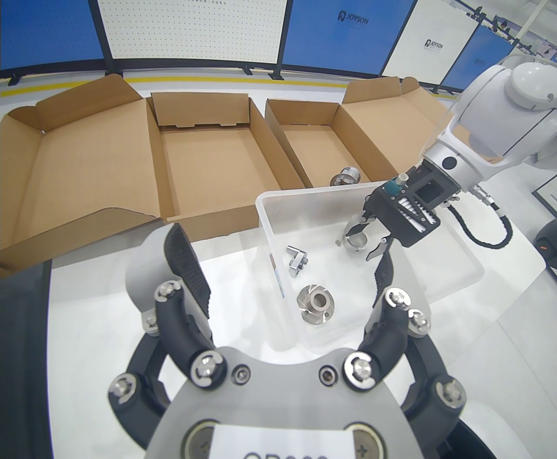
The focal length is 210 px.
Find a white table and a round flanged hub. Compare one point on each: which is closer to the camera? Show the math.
White table: pixel (78, 325), depth ≈ 24.6 cm
Round flanged hub: pixel (315, 304), depth ≈ 30.4 cm
Depths: 24.6 < 30.4
Answer: white table
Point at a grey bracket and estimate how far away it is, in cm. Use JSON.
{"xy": [296, 261], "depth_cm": 33.4}
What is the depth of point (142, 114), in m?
0.371
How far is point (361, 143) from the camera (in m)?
0.500
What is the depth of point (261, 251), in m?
0.345
